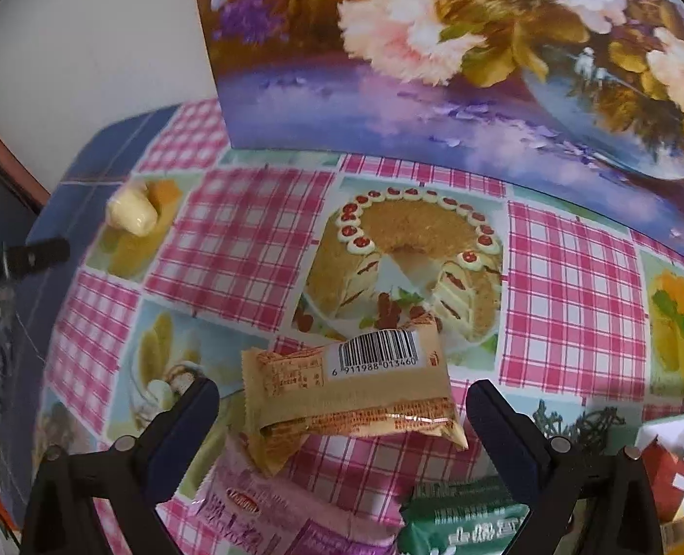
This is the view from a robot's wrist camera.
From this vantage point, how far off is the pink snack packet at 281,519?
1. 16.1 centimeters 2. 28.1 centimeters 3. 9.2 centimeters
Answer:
3
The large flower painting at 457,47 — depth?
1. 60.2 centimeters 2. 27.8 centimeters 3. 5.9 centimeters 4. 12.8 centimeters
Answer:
4
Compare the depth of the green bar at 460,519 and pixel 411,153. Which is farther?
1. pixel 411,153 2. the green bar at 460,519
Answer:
1
